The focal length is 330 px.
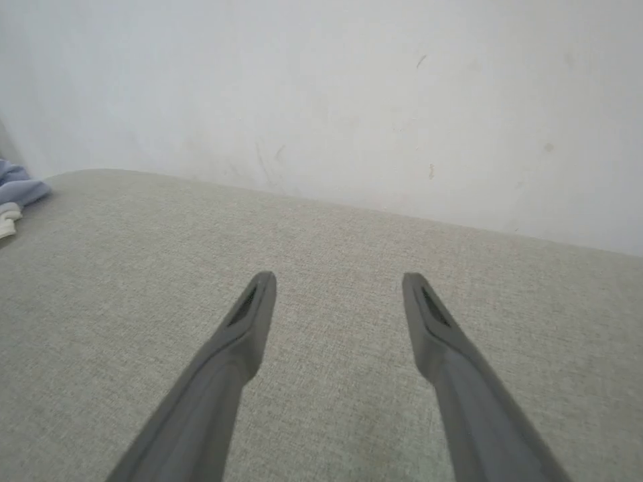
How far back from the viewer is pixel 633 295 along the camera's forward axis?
0.693 feet

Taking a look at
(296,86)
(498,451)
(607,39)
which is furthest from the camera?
(296,86)

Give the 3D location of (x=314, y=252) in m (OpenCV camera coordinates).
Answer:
(-0.006, 0.009, 0.262)

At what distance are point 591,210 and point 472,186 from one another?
13.9cm

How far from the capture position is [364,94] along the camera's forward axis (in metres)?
0.41

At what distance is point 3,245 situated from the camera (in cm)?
29.4

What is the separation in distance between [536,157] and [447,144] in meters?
0.10

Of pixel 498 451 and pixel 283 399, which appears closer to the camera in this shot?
pixel 498 451

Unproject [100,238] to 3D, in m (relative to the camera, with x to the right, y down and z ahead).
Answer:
(-0.189, -0.002, 0.291)

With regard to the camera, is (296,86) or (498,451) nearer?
(498,451)

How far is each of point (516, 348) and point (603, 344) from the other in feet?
0.18

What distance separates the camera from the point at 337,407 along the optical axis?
15.3cm

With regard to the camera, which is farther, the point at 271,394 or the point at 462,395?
the point at 271,394

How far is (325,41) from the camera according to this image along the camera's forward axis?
1.281 feet

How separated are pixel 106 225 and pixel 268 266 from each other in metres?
0.18

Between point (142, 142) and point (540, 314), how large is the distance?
67.5 cm

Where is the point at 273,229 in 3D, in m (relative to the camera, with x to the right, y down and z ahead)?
(-0.043, -0.010, 0.297)

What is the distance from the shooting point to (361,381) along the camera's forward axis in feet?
0.53

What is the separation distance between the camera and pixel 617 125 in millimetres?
314

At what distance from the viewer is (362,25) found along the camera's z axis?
0.36 m

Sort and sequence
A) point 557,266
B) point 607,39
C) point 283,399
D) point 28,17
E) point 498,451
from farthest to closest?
point 28,17 → point 607,39 → point 557,266 → point 283,399 → point 498,451

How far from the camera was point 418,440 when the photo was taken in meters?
0.14

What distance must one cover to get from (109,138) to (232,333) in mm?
731
